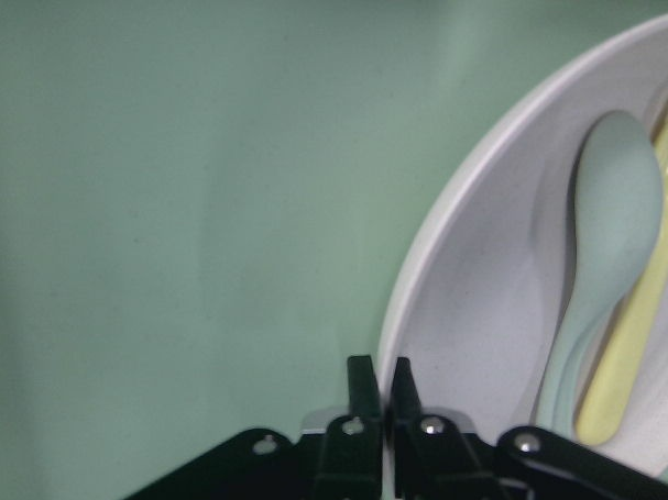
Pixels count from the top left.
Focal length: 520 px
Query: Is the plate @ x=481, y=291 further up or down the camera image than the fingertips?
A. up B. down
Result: A.
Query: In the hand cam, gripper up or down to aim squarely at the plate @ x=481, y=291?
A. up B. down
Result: A.
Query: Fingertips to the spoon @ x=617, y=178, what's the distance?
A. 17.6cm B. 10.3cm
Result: B.
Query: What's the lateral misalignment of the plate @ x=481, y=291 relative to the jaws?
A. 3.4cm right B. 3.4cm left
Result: A.
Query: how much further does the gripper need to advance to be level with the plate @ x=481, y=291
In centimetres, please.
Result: 1.9cm.
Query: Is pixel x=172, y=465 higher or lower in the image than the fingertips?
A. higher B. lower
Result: B.
